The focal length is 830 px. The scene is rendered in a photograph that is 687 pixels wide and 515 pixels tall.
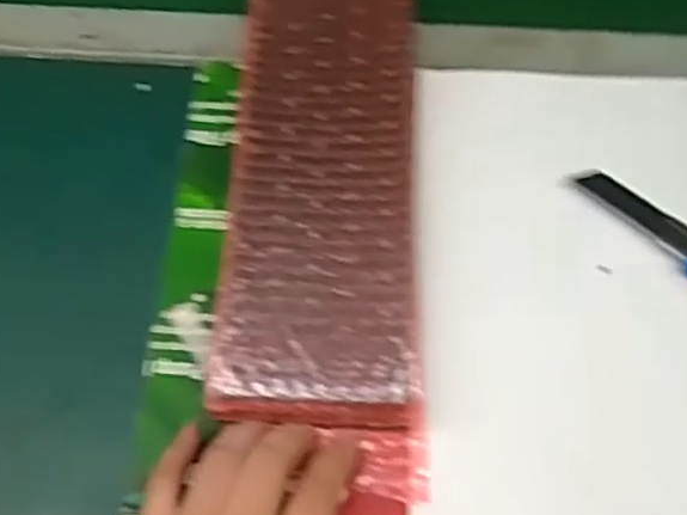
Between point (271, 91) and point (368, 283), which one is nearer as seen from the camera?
point (368, 283)

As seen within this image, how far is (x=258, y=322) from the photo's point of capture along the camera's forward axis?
0.41 m

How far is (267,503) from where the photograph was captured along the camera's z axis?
1.167 feet

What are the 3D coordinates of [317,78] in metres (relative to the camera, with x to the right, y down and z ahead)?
(-0.016, -0.107, 0.486)

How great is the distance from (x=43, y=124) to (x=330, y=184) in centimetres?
18.7

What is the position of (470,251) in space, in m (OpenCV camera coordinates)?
(0.076, -0.004, 0.500)

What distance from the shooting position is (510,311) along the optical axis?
490mm

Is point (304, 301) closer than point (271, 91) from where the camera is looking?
Yes

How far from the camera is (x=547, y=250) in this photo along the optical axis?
0.48 m

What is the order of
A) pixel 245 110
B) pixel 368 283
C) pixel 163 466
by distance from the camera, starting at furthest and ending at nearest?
pixel 245 110, pixel 368 283, pixel 163 466

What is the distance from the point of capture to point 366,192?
44.5 cm

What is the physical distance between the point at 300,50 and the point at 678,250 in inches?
9.55

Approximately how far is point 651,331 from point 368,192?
172 millimetres

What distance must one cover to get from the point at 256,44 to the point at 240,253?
14.4 cm

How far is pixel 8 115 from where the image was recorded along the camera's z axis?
19.35 inches

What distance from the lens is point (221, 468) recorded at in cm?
36.1

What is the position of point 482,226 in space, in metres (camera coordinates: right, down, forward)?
(0.083, -0.019, 0.497)

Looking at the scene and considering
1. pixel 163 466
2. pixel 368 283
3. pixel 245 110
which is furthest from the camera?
pixel 245 110

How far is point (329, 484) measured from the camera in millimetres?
374

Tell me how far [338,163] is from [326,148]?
0.038 feet

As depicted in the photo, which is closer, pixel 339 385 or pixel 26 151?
pixel 339 385

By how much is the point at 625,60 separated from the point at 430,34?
127 mm

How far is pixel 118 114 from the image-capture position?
506 mm
